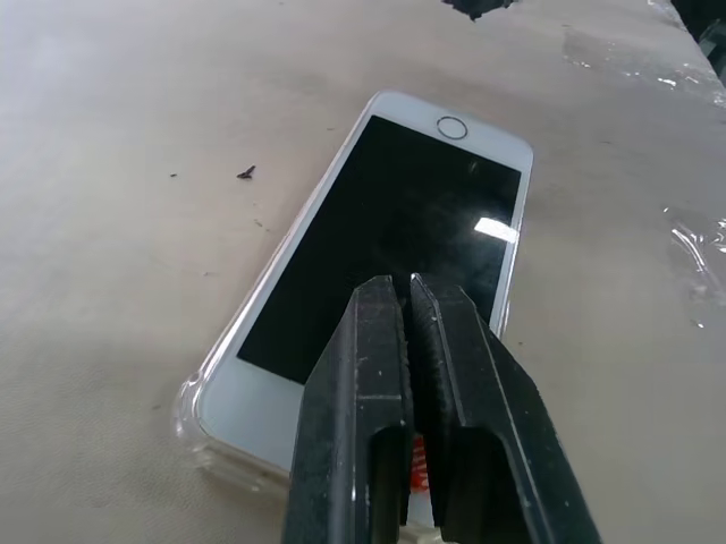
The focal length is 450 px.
How far is the case at (193,410) from me, looking through this camera (inches)? Digits only.
3.4
How far is the spot at (435,314) from me, looking through this camera (inches)? Digits only.
2.9
How far is the spot at (382,117) from me, looking through this camera (inches)? Digits only.
5.5
How far is the spot at (331,255) from me, looking through this camera (inches)? Digits only.
4.4
How far is the spot at (315,62) from me, looking through this camera (inches)? Digits only.
6.6
